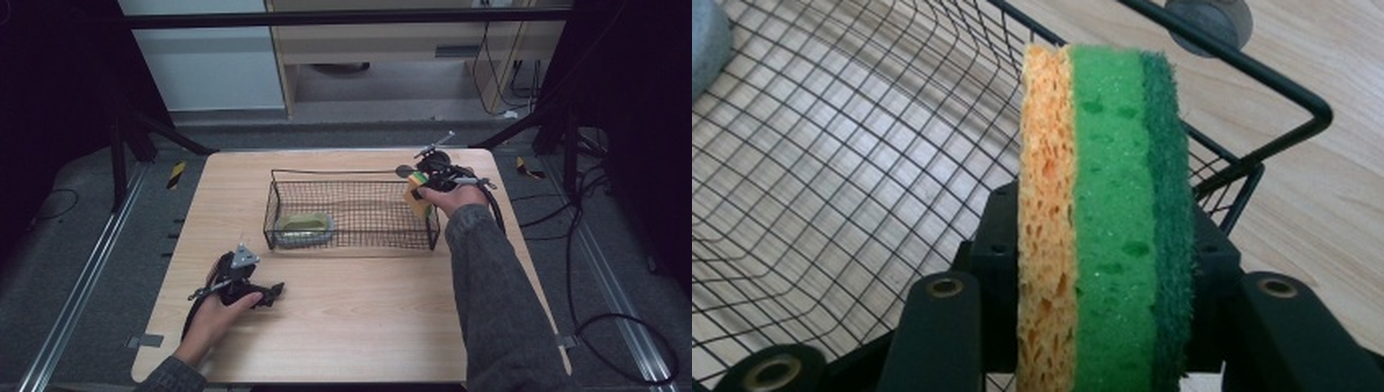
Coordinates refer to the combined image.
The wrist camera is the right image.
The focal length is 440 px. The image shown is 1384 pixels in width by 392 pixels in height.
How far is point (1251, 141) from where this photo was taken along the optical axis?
0.220 metres

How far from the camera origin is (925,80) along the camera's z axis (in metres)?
0.221

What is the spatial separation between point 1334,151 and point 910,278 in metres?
0.220

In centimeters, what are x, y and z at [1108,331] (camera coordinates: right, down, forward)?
(1.0, 2.0, 6.4)

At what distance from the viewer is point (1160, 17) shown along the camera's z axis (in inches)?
3.83

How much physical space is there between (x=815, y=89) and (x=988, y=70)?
87mm

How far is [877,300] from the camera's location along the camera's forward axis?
0.644 ft

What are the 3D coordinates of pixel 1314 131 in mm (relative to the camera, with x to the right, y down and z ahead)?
(64, -15, 99)

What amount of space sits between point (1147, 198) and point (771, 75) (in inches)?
8.85

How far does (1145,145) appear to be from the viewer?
2.68 inches

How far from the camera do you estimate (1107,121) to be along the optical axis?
0.228ft

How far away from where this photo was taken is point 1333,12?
0.782 feet

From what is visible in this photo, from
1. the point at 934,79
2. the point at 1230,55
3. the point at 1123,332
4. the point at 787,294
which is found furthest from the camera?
the point at 934,79

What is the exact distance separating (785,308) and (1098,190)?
0.171m

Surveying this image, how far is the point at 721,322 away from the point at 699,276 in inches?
0.93

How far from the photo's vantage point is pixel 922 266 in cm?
20.1

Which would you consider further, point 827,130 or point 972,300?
point 827,130

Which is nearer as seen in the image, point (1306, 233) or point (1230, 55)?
point (1230, 55)

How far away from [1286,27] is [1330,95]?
0.045 m

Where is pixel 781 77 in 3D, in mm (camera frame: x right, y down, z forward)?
(-129, -60, 221)

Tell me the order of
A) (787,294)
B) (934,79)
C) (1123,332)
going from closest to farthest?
(1123,332) < (787,294) < (934,79)

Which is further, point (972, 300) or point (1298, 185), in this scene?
point (1298, 185)

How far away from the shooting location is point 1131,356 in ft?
0.210
